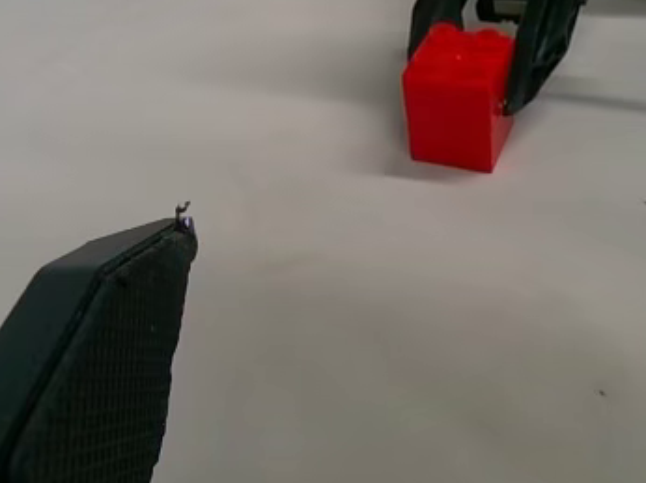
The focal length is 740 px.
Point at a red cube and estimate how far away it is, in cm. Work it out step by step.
Position in the image: (452, 82)
Edge pixels: (455, 166), (459, 28)
Apparent size = √((459 - 455)² + (166 - 28)²) = 138 px
Actual size ≈ 4.8 cm
Distance from the camera = focal length · actual size / apparent size = 740 · 4.8 / 138 = 25.7 cm
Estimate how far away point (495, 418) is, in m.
0.176
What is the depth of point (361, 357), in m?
0.197
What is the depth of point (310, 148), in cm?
29.3
